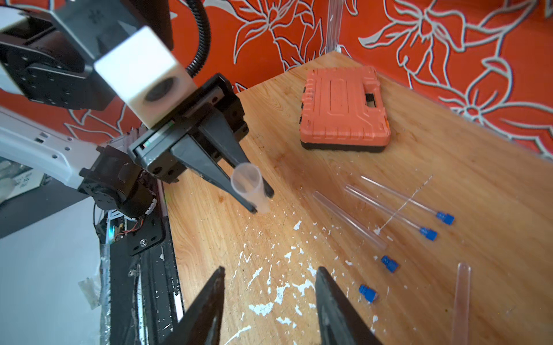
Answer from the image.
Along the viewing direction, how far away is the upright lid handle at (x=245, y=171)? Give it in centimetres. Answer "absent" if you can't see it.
absent

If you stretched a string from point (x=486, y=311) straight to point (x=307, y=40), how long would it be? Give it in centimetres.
81.4 cm

